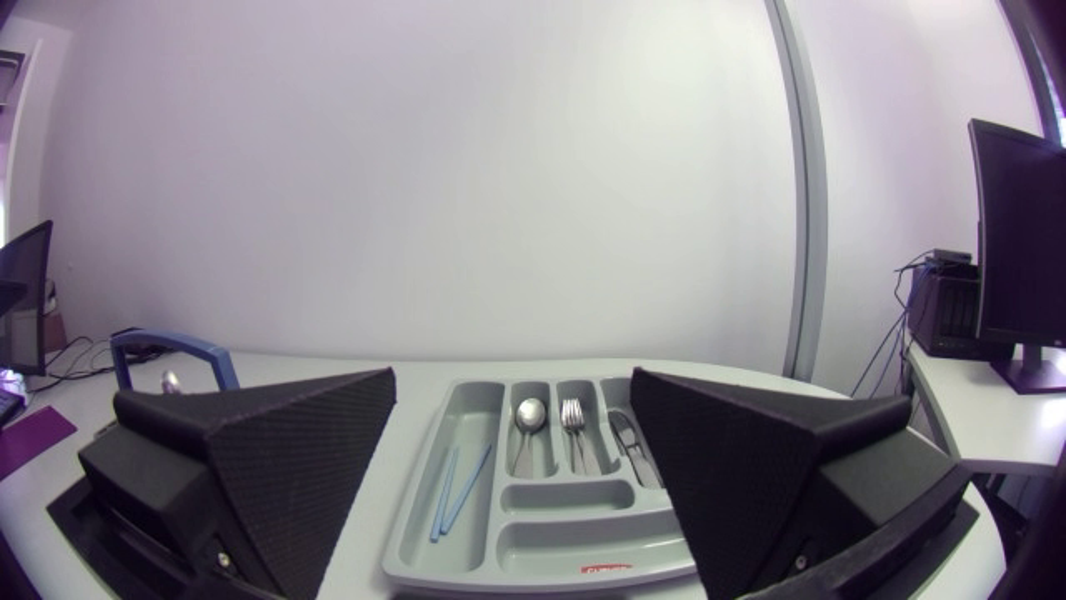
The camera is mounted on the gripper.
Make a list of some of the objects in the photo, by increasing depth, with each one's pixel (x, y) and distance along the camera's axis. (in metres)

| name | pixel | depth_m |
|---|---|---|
| gray cutlery tray | [553, 530] | 0.283 |
| metal fork | [590, 465] | 0.413 |
| metal knife | [623, 430] | 0.481 |
| metal spoon | [530, 417] | 0.517 |
| metal fork | [567, 415] | 0.520 |

